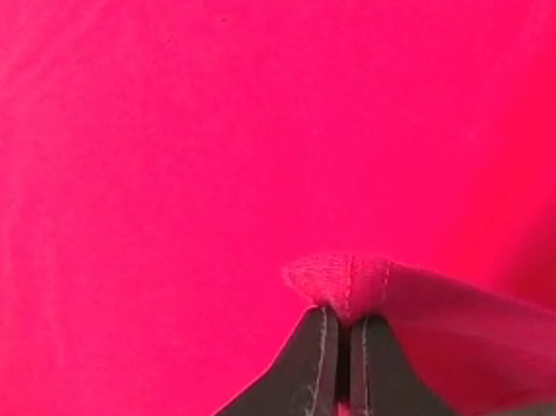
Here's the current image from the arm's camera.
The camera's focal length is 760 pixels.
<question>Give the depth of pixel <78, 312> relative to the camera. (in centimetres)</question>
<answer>51.8 centimeters from the camera.</answer>
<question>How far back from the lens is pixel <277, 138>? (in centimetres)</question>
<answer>38.8 centimeters.</answer>
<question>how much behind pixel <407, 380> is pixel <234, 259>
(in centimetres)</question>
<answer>Close to 31.5 centimeters.</answer>
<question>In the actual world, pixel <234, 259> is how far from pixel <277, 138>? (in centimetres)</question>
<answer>7.2 centimeters or so.</answer>
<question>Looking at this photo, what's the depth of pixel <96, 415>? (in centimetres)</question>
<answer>51.0 centimeters from the camera.</answer>
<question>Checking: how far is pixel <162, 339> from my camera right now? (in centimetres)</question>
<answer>Close to 46.0 centimeters.</answer>
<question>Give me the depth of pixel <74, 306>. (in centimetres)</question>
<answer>About 52.1 centimeters.</answer>
